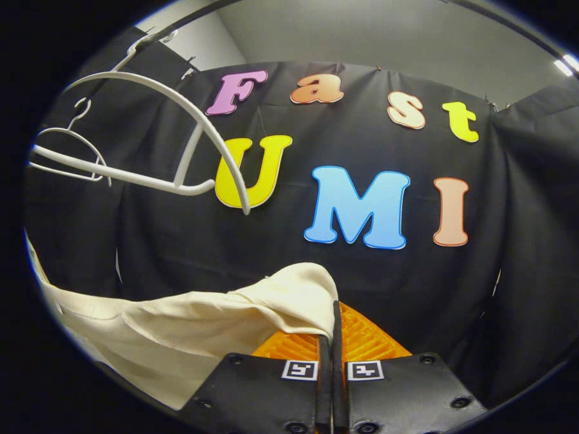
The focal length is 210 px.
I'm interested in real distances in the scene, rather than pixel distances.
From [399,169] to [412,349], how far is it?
834 mm

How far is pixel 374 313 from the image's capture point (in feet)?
1.942

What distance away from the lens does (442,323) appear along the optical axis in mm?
554

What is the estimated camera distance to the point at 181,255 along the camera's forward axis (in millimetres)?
693

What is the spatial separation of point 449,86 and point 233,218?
1.297m

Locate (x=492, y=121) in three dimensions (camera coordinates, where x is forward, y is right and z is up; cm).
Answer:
(57.6, 105.4, 61.5)

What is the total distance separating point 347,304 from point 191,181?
2.493ft

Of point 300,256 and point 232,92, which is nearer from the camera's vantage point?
point 300,256

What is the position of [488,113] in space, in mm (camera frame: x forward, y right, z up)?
(587, 1059, 683)

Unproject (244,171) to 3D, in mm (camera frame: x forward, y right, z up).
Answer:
(717, -165, 181)

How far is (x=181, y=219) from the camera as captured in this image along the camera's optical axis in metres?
0.711

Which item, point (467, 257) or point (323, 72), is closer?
point (467, 257)

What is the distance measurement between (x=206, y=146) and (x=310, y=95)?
1.598 feet

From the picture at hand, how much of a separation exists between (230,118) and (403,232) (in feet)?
2.784

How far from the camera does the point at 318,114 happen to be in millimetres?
704

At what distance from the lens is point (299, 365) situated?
0.064 metres

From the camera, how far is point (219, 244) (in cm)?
68.1

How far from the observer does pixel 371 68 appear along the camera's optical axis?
2.307ft

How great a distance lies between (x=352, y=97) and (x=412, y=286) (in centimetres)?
87.6

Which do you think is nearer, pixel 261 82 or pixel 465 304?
pixel 465 304

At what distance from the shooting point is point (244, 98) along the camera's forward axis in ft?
2.533
